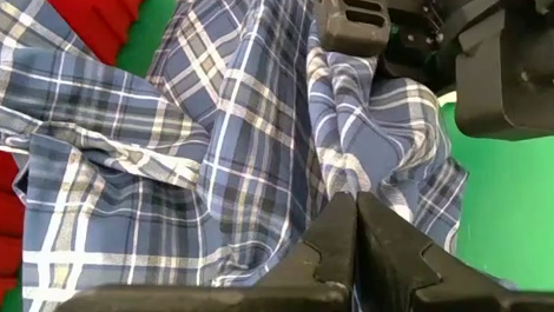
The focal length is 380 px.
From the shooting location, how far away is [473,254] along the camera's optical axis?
0.938 ft

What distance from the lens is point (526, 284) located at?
0.272 metres

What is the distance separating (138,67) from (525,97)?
1.186 feet

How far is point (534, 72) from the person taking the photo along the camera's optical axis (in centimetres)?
16.0

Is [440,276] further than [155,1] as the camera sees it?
No

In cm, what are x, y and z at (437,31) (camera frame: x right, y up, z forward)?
(8.7, 6.7, 19.7)

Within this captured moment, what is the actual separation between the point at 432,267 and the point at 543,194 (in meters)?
0.297

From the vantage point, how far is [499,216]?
291 mm

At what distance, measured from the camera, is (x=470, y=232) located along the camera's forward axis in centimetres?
29.1

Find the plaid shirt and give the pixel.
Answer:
(341, 180)

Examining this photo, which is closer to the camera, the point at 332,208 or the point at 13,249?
the point at 332,208

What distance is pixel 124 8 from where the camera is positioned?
408 millimetres

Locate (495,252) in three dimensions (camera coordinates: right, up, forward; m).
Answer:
(0.169, -0.075, 0.283)

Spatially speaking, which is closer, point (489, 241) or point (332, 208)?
point (332, 208)

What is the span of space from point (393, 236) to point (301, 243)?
0.061 ft

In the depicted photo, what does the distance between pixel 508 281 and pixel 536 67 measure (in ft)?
0.574

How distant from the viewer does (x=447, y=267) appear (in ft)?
0.203

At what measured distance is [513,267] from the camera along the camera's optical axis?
0.277 m
